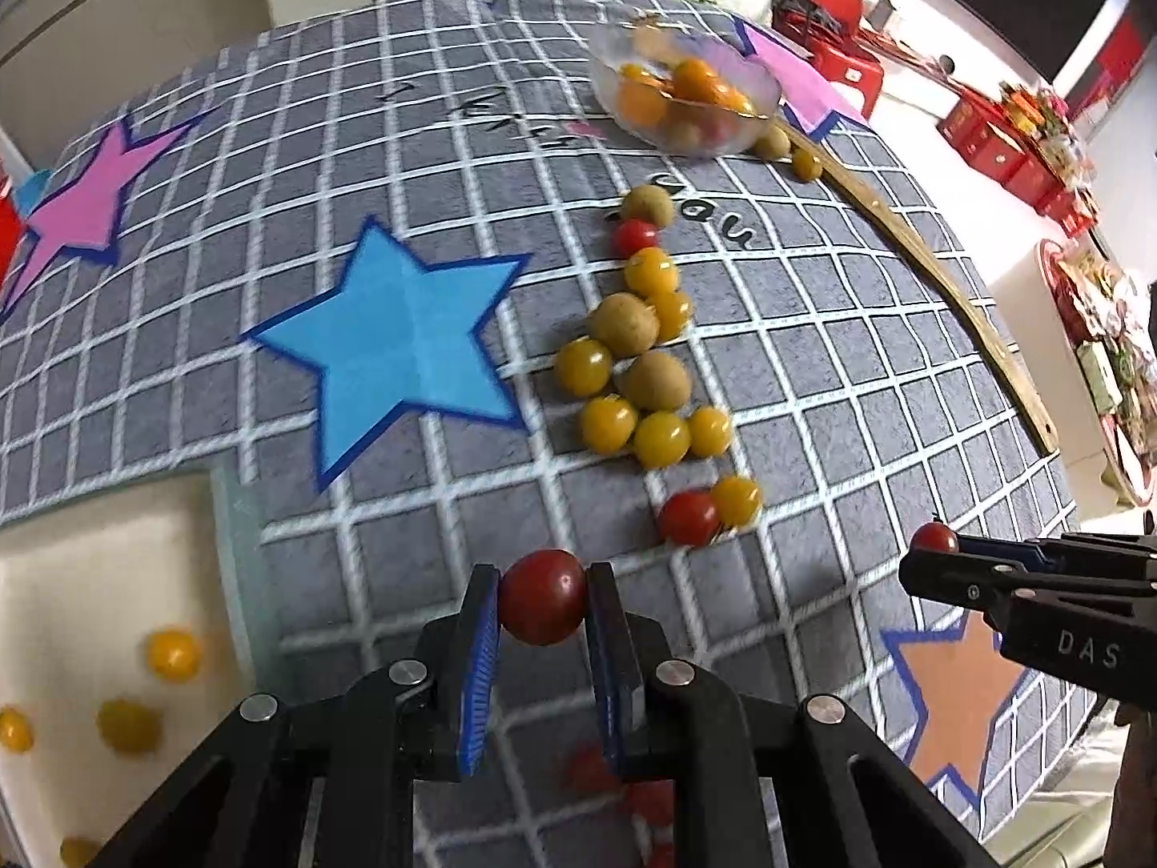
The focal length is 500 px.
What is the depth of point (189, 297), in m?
0.200
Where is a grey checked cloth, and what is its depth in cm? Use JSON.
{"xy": [377, 143], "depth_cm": 24.0}
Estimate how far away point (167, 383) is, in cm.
18.4
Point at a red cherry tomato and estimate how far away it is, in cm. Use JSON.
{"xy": [542, 596], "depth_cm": 11.0}
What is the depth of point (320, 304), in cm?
20.3
